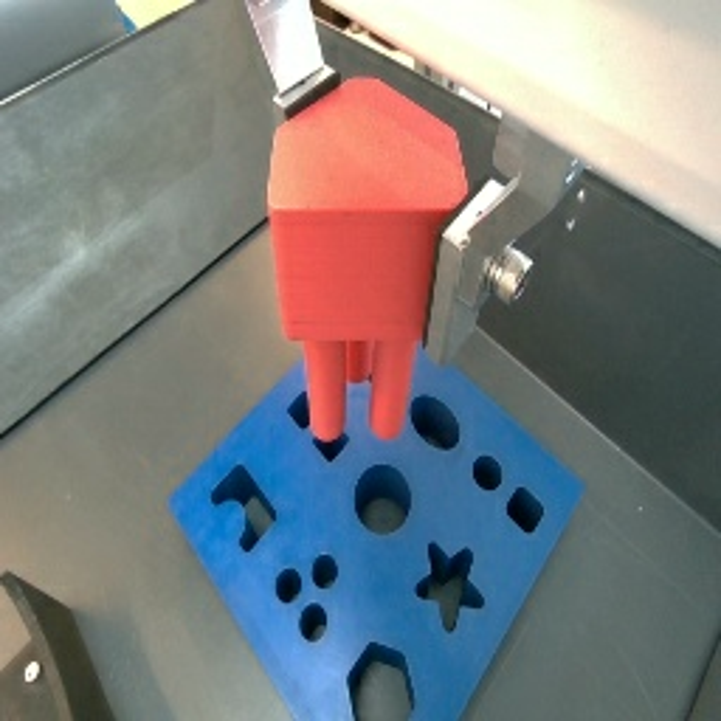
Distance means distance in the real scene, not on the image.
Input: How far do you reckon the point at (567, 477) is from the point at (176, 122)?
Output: 50.3 centimeters
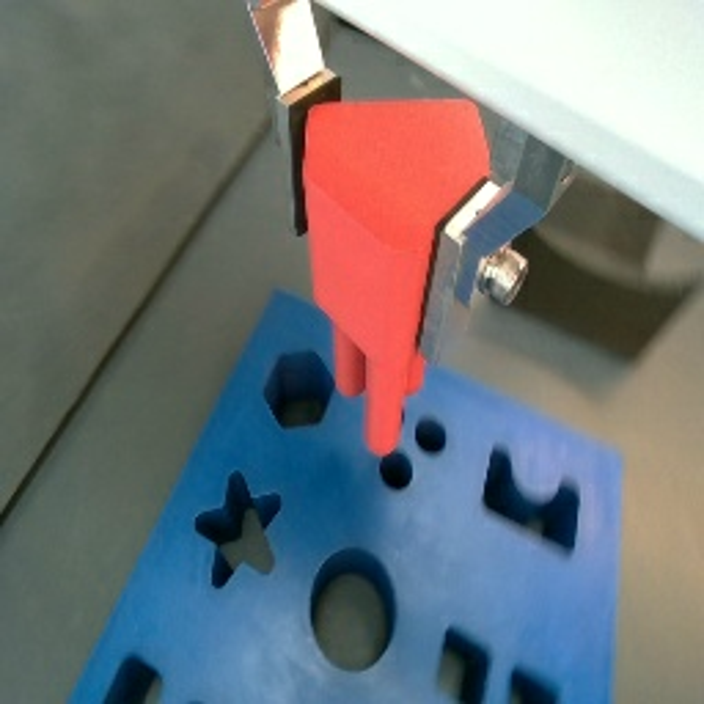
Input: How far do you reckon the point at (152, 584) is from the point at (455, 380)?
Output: 18.7 centimeters
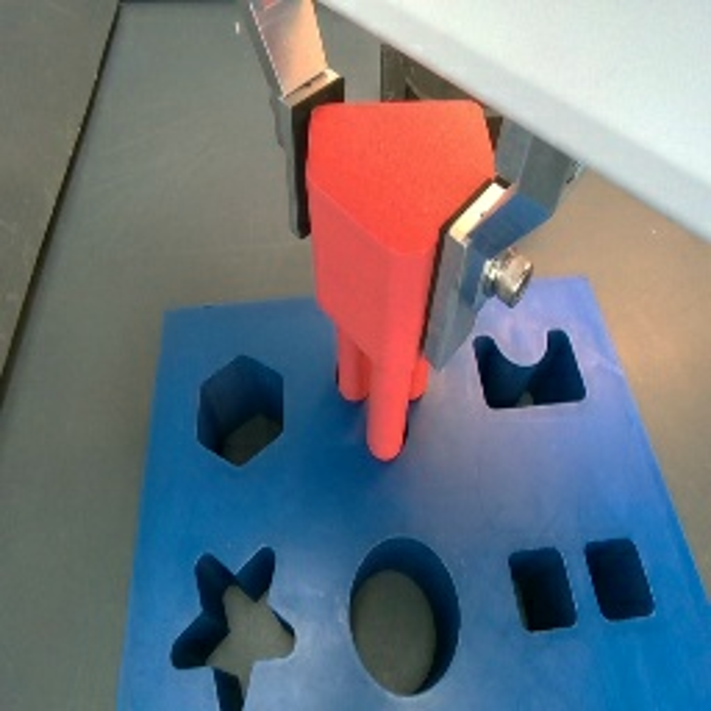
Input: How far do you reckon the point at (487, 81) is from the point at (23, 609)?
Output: 26.3 centimeters
